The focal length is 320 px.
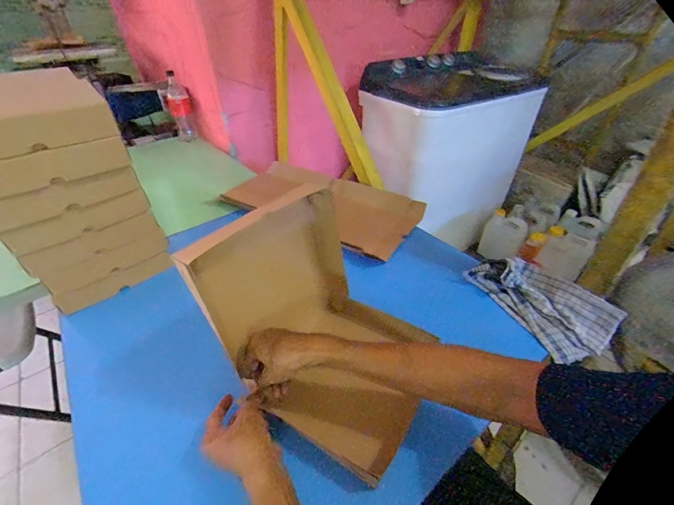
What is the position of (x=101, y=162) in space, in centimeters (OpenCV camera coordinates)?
(-41.9, -15.9, 56.4)

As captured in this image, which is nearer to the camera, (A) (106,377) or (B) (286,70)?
(A) (106,377)

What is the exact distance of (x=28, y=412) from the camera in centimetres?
100.7

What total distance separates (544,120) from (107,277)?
164.6cm

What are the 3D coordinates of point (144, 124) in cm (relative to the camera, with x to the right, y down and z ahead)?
(-86.6, -57.3, 142.5)

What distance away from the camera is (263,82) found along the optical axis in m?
1.23

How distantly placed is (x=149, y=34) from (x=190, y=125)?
0.49m

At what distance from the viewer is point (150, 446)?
1.557ft

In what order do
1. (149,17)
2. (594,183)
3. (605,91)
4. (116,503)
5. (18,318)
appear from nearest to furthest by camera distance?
1. (116,503)
2. (18,318)
3. (605,91)
4. (149,17)
5. (594,183)

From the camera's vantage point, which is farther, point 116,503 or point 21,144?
point 21,144

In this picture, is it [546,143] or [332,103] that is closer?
[332,103]

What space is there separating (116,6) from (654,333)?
2.46m

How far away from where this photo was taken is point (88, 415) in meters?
0.48

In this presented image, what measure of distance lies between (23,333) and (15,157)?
76.3 centimetres

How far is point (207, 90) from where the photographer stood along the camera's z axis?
124.7 cm

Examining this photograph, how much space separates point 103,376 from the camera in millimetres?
528

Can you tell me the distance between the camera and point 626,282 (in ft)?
3.31

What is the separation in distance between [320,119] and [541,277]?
96.6cm

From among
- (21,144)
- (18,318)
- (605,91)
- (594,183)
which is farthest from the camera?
(594,183)

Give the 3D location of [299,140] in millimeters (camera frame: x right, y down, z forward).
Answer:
(-162, -491, 1387)

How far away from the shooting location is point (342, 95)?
100.8cm

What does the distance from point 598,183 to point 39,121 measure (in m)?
2.10

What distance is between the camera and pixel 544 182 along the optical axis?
169.7cm
